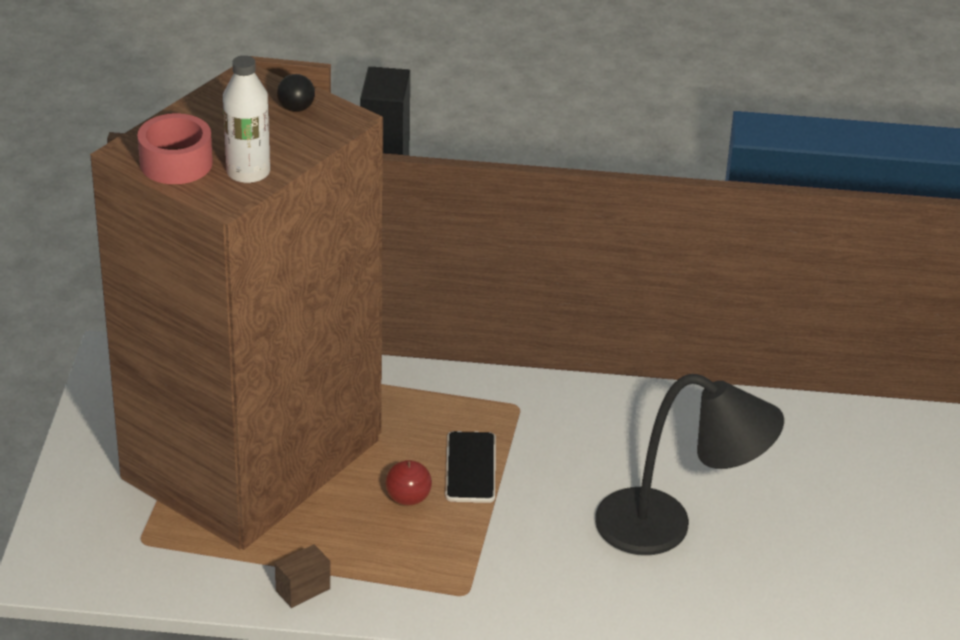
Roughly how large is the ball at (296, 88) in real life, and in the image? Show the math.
True span ≈ 5.1 cm
Edges: (296, 74), (296, 111)
Span in pixels = 111 - 74 = 37 px
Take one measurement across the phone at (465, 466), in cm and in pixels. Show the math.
True span ≈ 7.2 cm
Edges: (447, 466), (494, 467)
Span in pixels = sqrt((494 - 447)^2 + (467 - 466)^2) = 47 px
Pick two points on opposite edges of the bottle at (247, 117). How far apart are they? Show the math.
True span ≈ 5.6 cm
Edges: (224, 119), (267, 117)
Span in pixels = sqrt((267 - 224)^2 + (119 - 117)^2) = 43 px
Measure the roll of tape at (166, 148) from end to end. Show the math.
True span ≈ 9.5 cm
Edges: (139, 150), (211, 146)
Span in pixels = sqrt((211 - 139)^2 + (150 - 146)^2) = 72 px
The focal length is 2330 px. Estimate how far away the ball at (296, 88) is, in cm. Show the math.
Depth = focal length * true span / span in pixels = 2330 * 5.1 / 37 = 321.2 cm
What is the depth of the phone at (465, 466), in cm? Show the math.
Depth = focal length * true span / span in pixels = 2330 * 7.2 / 47 = 356.9 cm
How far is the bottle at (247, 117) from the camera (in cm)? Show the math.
Depth = focal length * true span / span in pixels = 2330 * 5.6 / 43 = 303.4 cm
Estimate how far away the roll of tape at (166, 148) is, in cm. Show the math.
Depth = focal length * true span / span in pixels = 2330 * 9.5 / 72 = 307.4 cm
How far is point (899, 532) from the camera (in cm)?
348.5
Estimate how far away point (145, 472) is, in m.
3.472
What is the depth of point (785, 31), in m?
5.919
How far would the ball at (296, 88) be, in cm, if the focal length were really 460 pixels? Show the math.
Depth = focal length * true span / span in pixels = 460 * 5.1 / 37 = 63.4 cm
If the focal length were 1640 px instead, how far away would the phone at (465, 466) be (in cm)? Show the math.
Depth = focal length * true span / span in pixels = 1640 * 7.2 / 47 = 251.2 cm
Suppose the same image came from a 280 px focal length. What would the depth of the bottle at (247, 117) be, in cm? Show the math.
Depth = focal length * true span / span in pixels = 280 * 5.6 / 43 = 36.5 cm
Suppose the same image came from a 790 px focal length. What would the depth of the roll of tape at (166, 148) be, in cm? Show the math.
Depth = focal length * true span / span in pixels = 790 * 9.5 / 72 = 104.2 cm
